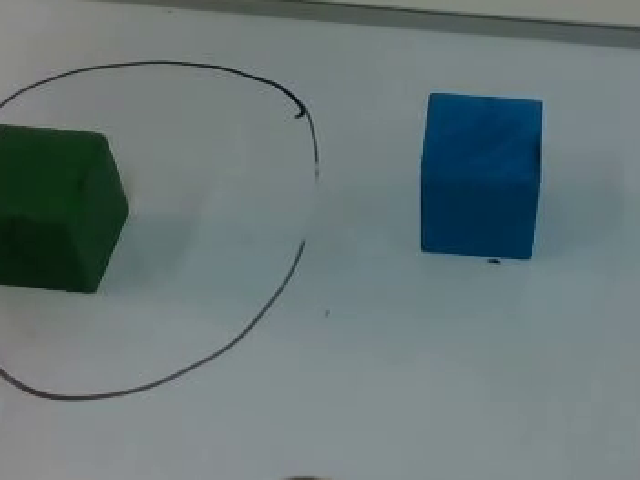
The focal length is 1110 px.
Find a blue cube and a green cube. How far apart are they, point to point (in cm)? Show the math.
Blue cube: at (480, 174), depth ≈ 44.4 cm
Green cube: at (41, 207), depth ≈ 44.2 cm
Offset in the image plane ≈ 17.5 cm
Depth offset = 44.4 - 44.2 = 0.2 cm
Straight-line distance = √(offset in the image plane² + depth offset²) = √(17.5² + 0.2²) = 17.5 cm
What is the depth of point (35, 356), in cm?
45.8
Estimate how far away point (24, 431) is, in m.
0.435
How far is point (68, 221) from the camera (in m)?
0.442
